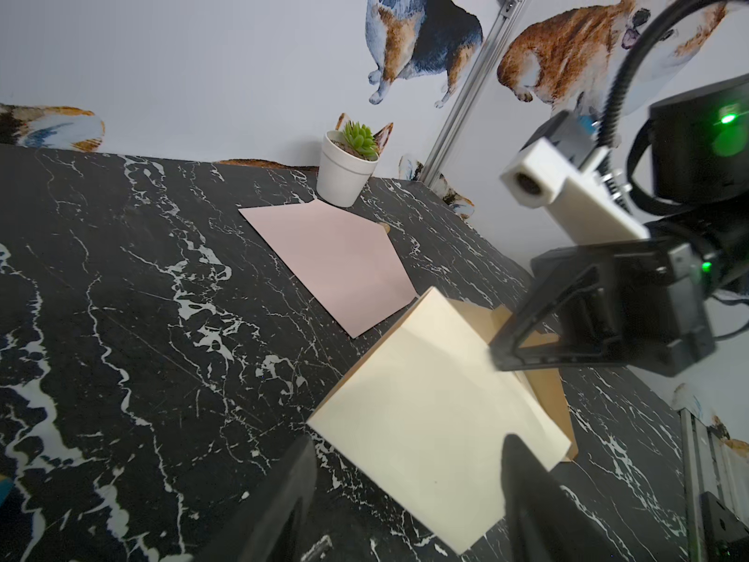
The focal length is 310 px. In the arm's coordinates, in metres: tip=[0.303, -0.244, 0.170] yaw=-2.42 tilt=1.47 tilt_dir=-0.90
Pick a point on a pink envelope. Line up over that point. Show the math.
Pink envelope: at (333, 247)
Spot straight below the gripper: below the picture
Offset right in the picture ~ -0.044 m
Offset up in the picture ~ 0.316 m
Picture right, in the arm's axes = (cos(yaw), sin(yaw)) = (cos(-2.42), sin(-2.42)) = (-0.751, -0.661)
Picture up, in the arm's axes = (-sin(yaw), cos(yaw)) = (0.661, -0.751)
Move = offset right * picture right + offset up * picture up = -0.044 * (-0.751, -0.661) + 0.316 * (0.661, -0.751) = (0.242, -0.208) m
New position = tip + move = (0.303, -0.244) + (0.242, -0.208) = (0.545, -0.452) m
Length of the move = sqrt(0.242**2 + (-0.208)**2) = 0.319 m
Lined up before moving (within 0.02 m)? 0.319 >= 0.02, so no
